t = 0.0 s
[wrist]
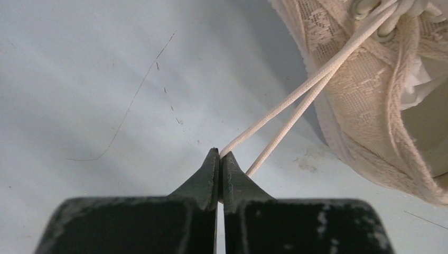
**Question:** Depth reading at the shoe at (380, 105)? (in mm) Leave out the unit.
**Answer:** 97

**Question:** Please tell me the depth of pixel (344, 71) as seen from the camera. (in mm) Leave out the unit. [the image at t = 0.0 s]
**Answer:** 99

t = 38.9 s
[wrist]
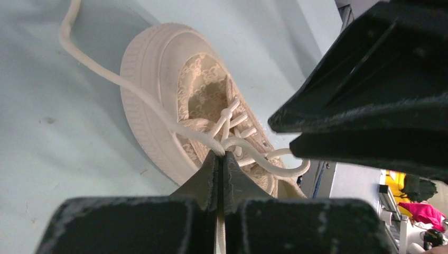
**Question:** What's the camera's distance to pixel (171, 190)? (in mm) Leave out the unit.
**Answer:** 213

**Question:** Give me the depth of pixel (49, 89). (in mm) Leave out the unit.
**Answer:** 151

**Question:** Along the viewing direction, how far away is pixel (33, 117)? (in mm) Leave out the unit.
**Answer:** 144

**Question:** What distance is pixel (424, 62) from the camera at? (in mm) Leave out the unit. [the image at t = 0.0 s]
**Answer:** 97

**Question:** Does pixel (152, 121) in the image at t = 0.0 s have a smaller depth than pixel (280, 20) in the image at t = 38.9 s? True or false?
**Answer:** true

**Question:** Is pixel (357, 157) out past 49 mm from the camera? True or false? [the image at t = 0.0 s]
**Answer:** true

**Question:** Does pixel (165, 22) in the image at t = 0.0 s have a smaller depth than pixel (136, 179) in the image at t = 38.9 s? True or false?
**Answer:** true

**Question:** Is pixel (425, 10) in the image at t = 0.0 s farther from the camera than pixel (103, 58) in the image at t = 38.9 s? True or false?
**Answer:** false

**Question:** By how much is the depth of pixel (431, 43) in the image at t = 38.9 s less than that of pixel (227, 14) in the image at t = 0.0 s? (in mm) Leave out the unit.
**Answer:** 68

